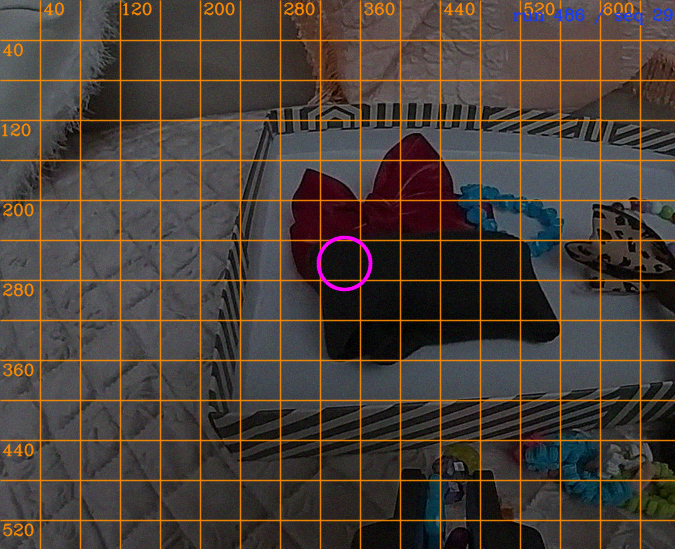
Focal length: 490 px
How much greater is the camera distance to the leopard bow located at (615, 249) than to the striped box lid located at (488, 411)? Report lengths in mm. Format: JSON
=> {"estimate_mm": 57}
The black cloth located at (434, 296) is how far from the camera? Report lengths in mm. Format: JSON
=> {"estimate_mm": 192}
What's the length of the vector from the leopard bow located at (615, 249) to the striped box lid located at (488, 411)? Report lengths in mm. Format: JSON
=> {"estimate_mm": 118}
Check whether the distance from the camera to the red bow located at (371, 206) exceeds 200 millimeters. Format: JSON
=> {"estimate": true}
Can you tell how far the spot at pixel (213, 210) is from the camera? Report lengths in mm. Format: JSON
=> {"estimate_mm": 309}
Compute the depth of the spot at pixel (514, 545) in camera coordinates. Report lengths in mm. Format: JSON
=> {"estimate_mm": 78}
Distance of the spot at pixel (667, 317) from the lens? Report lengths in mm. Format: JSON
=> {"estimate_mm": 217}
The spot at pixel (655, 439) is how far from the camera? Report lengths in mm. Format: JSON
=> {"estimate_mm": 169}
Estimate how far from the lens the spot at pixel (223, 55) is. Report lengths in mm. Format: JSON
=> {"estimate_mm": 434}
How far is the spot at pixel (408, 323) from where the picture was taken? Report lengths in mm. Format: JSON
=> {"estimate_mm": 190}
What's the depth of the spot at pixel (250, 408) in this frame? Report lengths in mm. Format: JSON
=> {"estimate_mm": 194}
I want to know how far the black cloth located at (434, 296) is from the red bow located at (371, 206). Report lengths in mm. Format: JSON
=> {"estimate_mm": 76}
